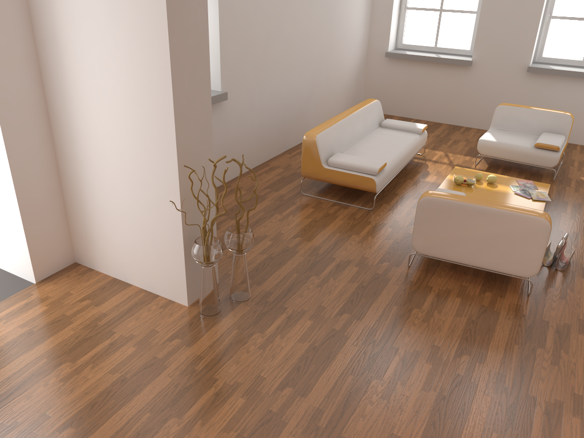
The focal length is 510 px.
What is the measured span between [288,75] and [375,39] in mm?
2621

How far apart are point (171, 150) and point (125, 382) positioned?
135 cm

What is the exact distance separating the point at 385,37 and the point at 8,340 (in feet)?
22.6

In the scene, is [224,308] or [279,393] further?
[224,308]

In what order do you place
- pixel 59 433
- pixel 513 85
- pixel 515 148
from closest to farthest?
1. pixel 59 433
2. pixel 515 148
3. pixel 513 85

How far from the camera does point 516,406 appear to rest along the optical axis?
276 centimetres

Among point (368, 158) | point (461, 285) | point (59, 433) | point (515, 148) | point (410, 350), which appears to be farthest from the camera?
point (515, 148)

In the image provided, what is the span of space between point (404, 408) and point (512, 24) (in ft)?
20.6

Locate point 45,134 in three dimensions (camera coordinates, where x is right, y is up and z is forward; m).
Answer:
(-1.69, 0.58, 3.46)

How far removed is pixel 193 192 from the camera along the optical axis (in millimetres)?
3063

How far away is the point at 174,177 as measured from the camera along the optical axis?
3080mm

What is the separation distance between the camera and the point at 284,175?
227 inches

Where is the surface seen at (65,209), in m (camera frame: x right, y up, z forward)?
(-1.68, 0.07, 3.75)

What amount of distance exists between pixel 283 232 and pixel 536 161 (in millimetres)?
3288

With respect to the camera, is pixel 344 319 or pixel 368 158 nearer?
pixel 344 319

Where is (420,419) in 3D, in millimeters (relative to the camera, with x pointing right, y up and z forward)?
(673, -1054, 2659)

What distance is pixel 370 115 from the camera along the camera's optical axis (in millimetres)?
6235

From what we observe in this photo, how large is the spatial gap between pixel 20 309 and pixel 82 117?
1.36 m

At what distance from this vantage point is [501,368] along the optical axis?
3025mm

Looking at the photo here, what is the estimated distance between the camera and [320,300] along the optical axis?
360cm

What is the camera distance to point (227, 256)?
4.10 m

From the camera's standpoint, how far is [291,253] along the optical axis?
13.7 ft

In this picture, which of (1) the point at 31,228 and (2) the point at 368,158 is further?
(2) the point at 368,158
